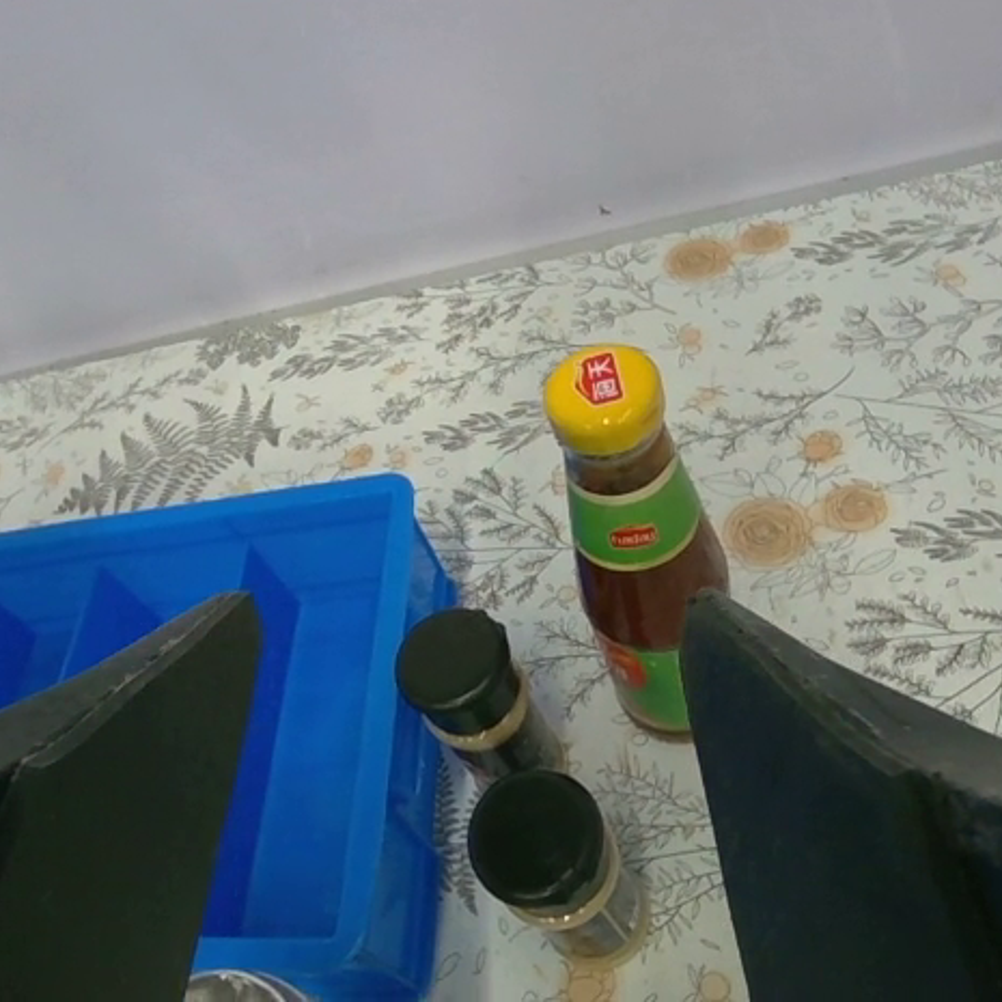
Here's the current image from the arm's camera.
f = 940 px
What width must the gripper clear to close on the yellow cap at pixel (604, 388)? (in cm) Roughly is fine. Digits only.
3
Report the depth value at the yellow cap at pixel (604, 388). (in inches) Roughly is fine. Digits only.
10
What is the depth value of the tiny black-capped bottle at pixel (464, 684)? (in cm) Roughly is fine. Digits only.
31
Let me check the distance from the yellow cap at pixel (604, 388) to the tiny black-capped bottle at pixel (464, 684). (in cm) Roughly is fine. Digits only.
11
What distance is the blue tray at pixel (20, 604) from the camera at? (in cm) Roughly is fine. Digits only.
50
